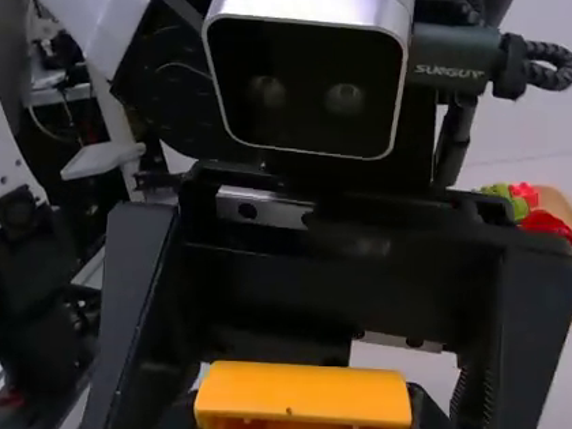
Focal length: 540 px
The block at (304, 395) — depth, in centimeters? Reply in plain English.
In camera coordinates, the block at (304, 395) has a depth of 8.0 cm.
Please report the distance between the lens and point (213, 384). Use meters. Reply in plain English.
From where the picture was taken, point (213, 384) is about 0.082 m away.
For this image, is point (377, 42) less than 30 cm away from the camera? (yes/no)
Yes
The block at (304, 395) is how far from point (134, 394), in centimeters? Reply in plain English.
Measured point to point, point (134, 394) and the block at (304, 395) are 5.8 cm apart.
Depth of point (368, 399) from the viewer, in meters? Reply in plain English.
The distance from the camera to point (368, 399) is 0.079 m.
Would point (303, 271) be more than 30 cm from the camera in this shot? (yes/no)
No
